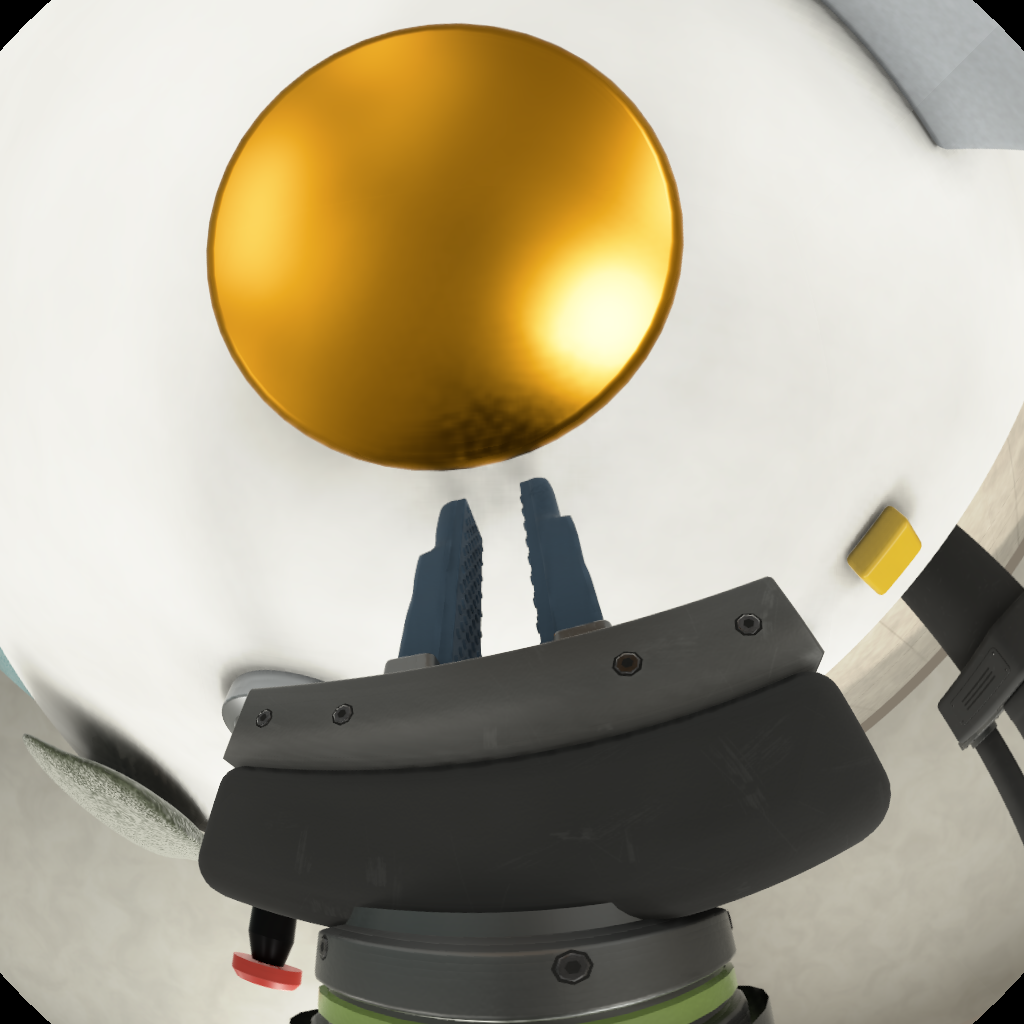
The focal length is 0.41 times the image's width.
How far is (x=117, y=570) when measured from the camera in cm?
19.0

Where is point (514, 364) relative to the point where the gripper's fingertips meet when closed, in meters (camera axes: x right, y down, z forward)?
(0.005, -0.023, -0.091)

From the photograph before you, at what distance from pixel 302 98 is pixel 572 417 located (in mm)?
74

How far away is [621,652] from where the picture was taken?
61mm

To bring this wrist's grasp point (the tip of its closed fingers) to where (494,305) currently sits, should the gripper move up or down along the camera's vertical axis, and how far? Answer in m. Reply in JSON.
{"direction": "up", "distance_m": 0.032}

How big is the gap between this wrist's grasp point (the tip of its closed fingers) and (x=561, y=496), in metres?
0.035

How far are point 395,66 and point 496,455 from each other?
2.78 inches

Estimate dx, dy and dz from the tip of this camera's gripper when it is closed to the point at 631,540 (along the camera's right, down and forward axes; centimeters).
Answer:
(6.1, 1.4, 3.8)

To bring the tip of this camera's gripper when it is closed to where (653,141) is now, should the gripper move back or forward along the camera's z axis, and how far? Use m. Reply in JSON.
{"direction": "back", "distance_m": 0.110}

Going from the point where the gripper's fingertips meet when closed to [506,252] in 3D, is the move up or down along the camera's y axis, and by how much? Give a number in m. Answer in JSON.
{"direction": "up", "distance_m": 0.039}

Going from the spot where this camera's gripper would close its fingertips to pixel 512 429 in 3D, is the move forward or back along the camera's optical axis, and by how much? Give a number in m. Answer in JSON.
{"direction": "back", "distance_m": 0.085}

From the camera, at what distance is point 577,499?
179mm

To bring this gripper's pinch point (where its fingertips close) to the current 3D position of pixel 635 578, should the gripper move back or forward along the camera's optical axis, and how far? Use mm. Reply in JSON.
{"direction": "forward", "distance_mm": 51}

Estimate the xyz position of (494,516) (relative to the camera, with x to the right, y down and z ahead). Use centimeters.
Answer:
(-0.8, 0.2, 18.2)

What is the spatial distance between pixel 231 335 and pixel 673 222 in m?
0.076

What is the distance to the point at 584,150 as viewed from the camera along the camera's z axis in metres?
0.045

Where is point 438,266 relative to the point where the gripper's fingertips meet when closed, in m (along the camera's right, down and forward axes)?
(-0.007, -0.037, -0.100)

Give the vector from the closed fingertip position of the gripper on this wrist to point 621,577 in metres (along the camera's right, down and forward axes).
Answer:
(0.060, 0.033, 0.050)

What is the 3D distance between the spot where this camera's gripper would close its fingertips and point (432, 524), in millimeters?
42

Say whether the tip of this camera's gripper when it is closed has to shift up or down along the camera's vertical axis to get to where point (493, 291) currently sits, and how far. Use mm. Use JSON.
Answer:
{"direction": "up", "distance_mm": 33}
